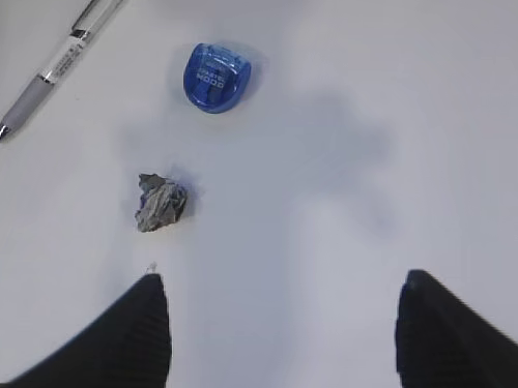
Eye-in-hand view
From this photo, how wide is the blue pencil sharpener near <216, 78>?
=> Close to 37 millimetres.
